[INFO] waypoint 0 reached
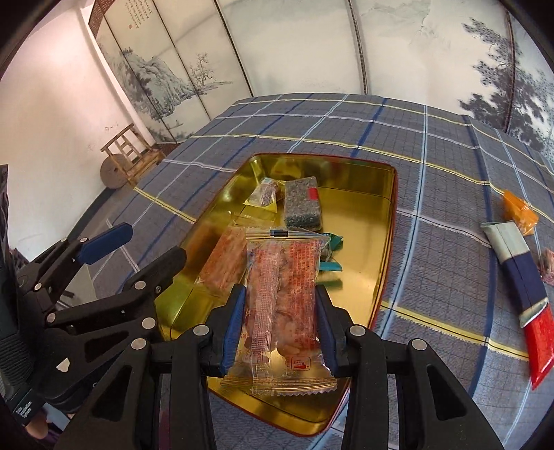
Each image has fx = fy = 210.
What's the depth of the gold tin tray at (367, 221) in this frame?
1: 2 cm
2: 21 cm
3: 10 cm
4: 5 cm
2
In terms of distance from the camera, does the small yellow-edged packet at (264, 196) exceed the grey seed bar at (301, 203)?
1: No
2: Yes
2
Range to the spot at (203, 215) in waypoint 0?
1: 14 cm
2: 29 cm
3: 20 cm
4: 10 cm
3
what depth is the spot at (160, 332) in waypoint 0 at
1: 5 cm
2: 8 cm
2
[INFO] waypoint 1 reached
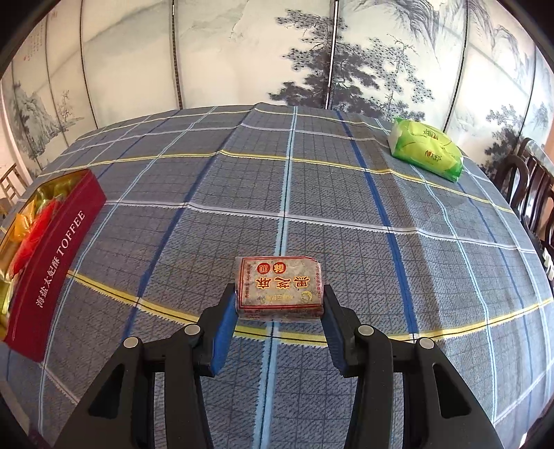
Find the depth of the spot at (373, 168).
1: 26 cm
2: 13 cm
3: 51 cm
1
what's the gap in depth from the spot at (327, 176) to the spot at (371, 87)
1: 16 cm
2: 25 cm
2
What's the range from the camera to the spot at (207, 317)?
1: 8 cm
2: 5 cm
1
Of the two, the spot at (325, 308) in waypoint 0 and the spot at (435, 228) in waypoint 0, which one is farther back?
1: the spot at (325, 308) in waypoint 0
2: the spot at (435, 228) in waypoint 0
2
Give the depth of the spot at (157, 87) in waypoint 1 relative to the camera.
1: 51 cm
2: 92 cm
1
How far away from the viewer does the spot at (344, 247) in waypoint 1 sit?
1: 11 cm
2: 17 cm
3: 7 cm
2
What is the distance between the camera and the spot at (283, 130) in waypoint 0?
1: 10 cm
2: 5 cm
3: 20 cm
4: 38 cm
4
